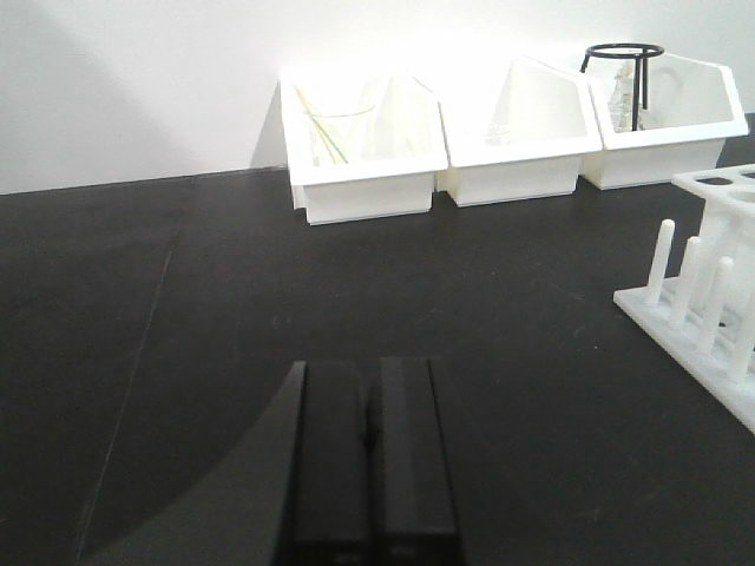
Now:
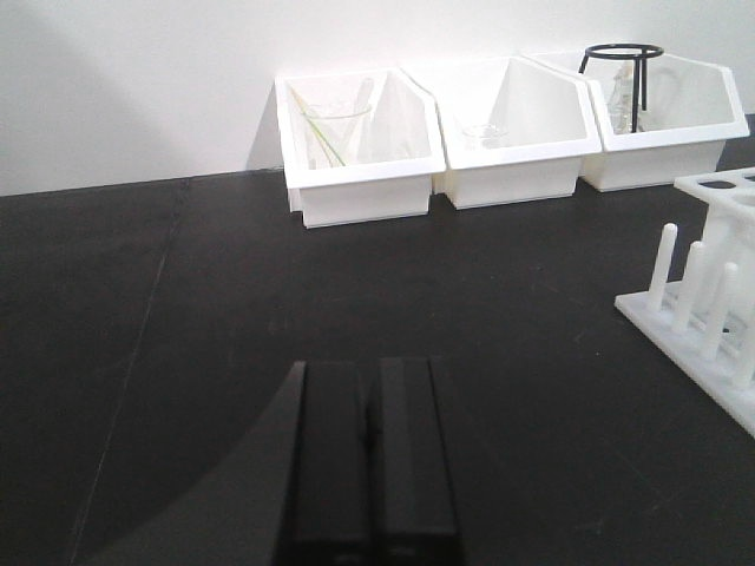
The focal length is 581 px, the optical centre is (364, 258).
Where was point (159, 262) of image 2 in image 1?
[165, 258]
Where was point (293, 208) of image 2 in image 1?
[297, 205]
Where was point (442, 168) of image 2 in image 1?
[445, 165]
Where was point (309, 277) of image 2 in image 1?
[313, 273]
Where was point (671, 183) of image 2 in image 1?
[670, 180]
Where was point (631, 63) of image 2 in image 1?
[632, 62]
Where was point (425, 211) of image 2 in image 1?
[427, 208]
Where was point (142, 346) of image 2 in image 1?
[148, 339]
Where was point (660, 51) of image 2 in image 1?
[660, 50]
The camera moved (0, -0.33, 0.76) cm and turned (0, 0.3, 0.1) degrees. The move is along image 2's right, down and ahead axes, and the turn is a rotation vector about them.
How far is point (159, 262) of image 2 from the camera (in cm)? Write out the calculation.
In image 1: (165, 258)
Lens distortion: small
Without the rotation = (165, 258) rotated by (0, -0.3, -0.1) degrees = (162, 258)
Disparity in y = 258 - 262 = -4 px, too small to triangulate
Depth by eye ~ 55.4 cm
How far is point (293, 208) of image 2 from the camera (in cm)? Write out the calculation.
In image 1: (297, 205)
Lens distortion: small
Without the rotation = (297, 205) rotated by (0, -0.3, -0.1) degrees = (294, 205)
Disparity in y = 205 - 208 = -3 px, too small to triangulate
Depth by eye ~ 64.2 cm
